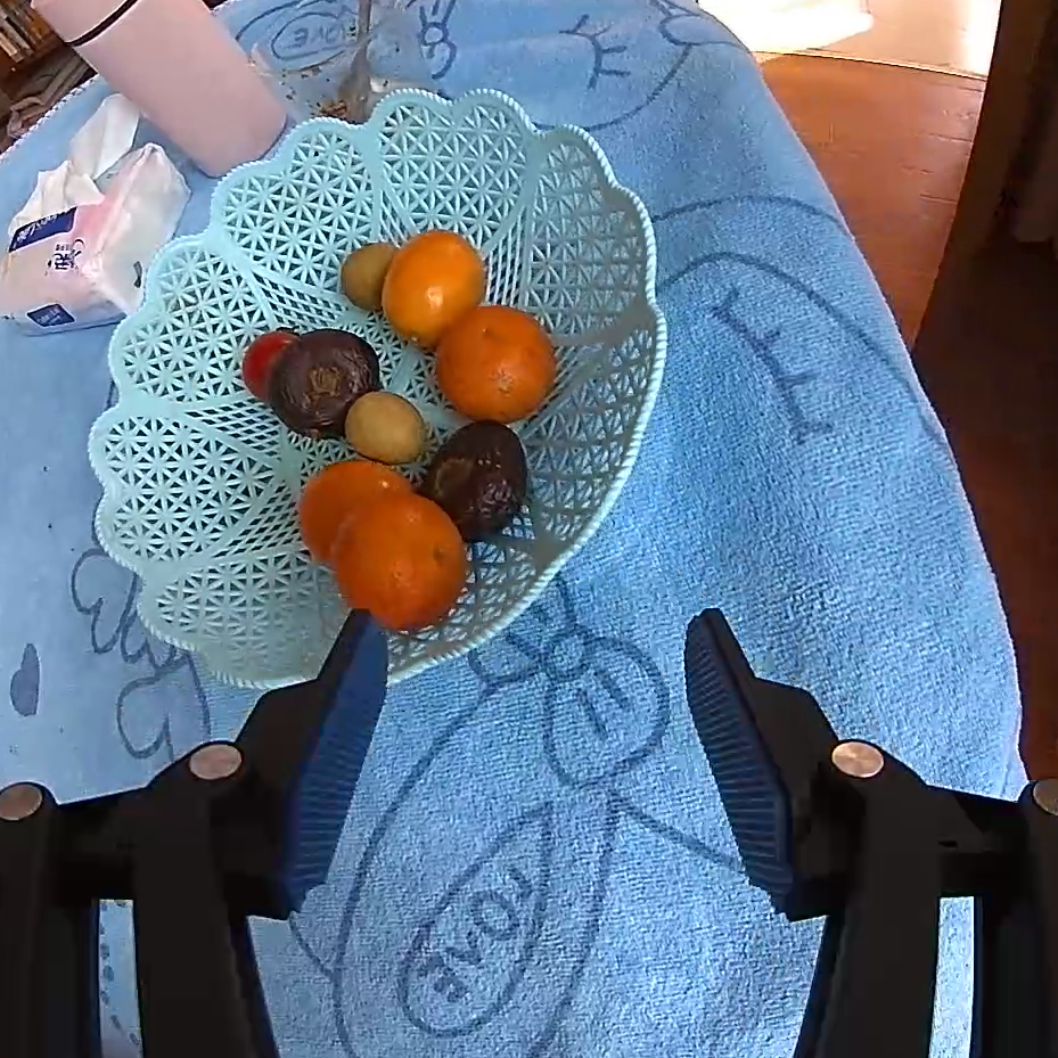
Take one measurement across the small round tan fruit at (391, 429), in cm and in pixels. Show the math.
Actual size ~ 2.8 cm
Opposite edges: (349, 413), (425, 443)
Size in pixels = sqrt((425 - 349)**2 + (443 - 413)**2) = 82 px
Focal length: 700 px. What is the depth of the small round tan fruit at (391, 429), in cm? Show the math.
Depth = focal length * actual size / size in pixels = 700 * 2.8 / 82 = 23.9 cm
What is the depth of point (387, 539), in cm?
18.3
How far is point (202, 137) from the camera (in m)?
0.321
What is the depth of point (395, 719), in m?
0.217
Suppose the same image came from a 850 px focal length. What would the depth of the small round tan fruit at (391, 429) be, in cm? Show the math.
Depth = focal length * actual size / size in pixels = 850 * 2.8 / 82 = 29.0 cm
